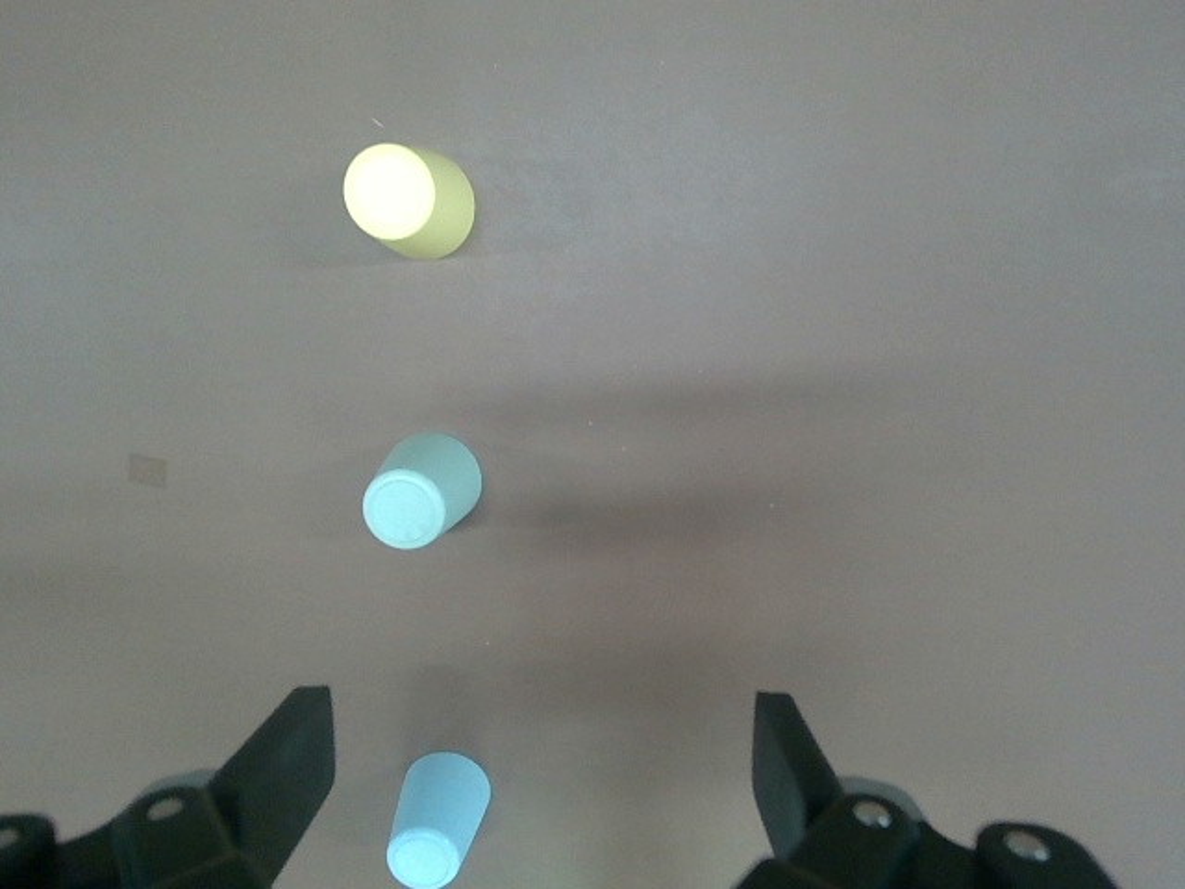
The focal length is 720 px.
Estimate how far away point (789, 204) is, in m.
0.51
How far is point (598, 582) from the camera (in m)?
0.57
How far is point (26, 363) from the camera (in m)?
0.55
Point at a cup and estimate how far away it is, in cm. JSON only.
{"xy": [441, 806], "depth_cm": 55.2}
